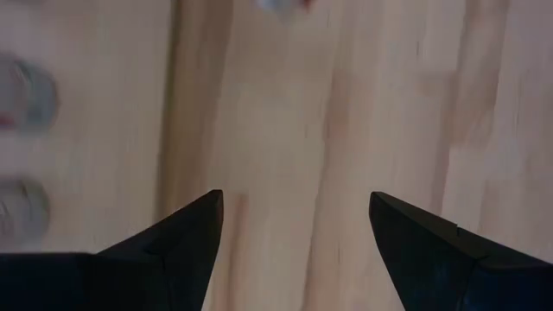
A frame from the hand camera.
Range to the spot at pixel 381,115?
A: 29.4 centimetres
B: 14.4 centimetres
A
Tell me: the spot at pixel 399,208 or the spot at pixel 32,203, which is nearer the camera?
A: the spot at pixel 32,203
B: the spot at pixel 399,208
B
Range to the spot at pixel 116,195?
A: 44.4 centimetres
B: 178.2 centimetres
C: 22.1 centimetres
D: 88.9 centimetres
C
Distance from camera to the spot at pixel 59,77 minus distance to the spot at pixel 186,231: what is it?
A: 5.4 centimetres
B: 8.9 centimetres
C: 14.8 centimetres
C
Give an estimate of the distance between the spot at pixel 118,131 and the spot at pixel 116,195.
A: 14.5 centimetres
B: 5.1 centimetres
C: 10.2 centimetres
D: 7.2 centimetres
B
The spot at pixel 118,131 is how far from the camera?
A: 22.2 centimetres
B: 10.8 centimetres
A
